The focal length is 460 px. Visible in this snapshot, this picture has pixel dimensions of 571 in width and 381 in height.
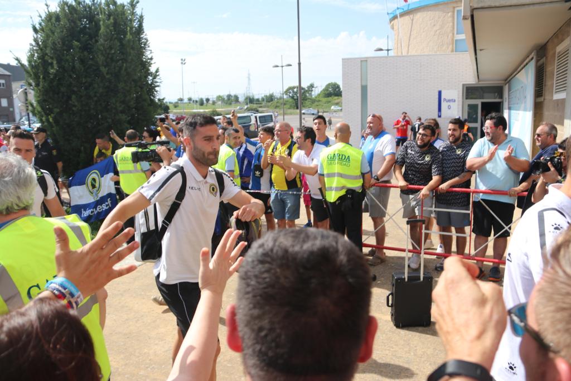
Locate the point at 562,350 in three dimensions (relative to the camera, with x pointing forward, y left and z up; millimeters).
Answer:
(1019, -618, -357)

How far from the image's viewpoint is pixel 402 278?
15.8 ft

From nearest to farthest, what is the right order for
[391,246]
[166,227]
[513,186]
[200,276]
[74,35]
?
[200,276] < [166,227] < [513,186] < [391,246] < [74,35]

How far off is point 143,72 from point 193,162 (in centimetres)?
872

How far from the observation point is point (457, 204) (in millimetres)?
6398

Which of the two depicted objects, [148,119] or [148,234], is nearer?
[148,234]

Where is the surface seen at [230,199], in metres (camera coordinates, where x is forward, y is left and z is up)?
(4.03, 0.49, -0.08)

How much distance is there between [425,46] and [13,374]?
111ft

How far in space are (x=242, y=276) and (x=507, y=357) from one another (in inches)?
66.0

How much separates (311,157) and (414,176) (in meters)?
1.64

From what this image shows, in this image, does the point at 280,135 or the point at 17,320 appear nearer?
the point at 17,320

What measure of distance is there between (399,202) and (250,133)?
692 inches

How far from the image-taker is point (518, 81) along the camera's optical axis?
50.6ft

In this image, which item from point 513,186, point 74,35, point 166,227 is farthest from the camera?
point 74,35

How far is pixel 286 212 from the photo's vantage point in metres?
7.70

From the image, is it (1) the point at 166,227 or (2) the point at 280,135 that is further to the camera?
(2) the point at 280,135

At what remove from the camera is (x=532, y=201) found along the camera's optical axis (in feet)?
17.0

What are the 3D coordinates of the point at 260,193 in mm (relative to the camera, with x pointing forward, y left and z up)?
(8320, 463, -61)

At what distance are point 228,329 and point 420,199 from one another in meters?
5.71

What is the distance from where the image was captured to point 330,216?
663 centimetres

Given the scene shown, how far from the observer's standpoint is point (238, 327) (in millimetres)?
1156

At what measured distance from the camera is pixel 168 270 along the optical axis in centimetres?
356

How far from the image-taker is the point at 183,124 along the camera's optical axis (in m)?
4.00
